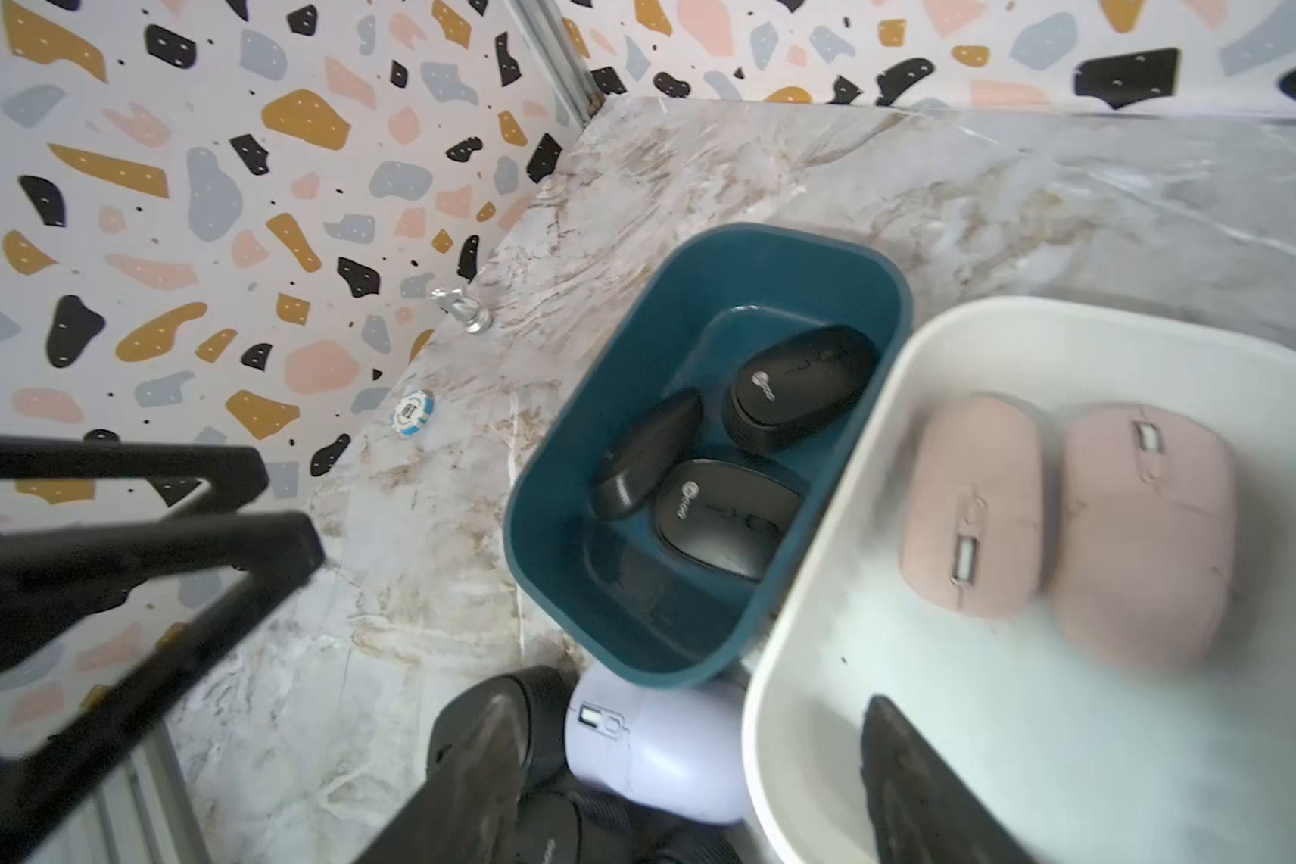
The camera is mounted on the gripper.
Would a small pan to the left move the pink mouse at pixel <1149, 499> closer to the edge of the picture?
Yes.

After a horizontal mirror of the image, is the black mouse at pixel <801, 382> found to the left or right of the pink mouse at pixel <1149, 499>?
Right.

